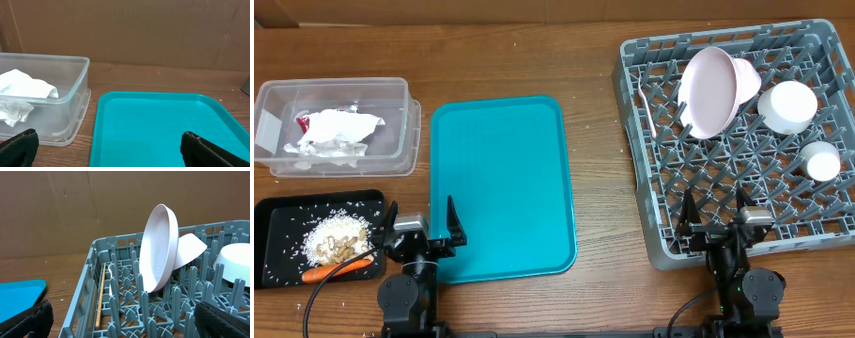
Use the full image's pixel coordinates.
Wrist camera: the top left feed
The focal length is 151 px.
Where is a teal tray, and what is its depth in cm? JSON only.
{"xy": [160, 125], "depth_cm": 32.3}
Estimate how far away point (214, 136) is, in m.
0.298
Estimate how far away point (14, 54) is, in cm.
39.1
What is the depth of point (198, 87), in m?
0.466
